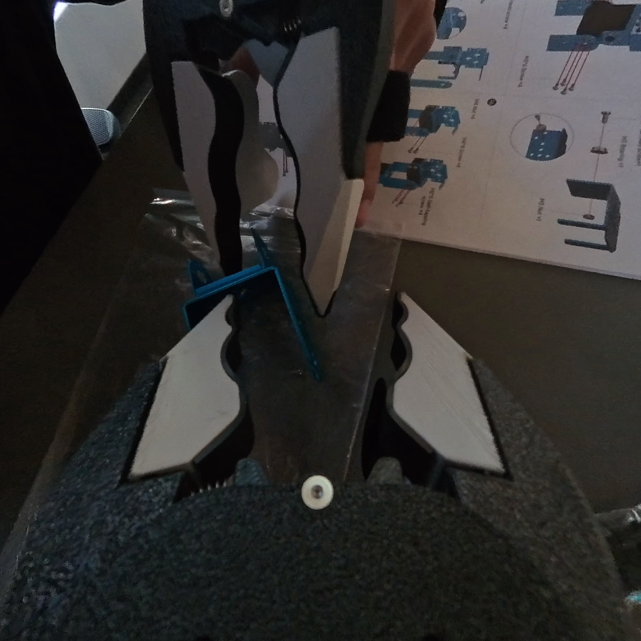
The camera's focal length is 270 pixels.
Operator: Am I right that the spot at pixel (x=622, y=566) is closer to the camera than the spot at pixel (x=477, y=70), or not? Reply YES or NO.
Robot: YES
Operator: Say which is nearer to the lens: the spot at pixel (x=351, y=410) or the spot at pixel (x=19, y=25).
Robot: the spot at pixel (x=351, y=410)
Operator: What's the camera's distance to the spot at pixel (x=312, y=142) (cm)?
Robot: 9.7 centimetres
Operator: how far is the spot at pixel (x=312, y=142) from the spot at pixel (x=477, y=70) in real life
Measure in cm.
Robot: 16.4 centimetres
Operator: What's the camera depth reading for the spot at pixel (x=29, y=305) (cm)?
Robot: 19.2 centimetres
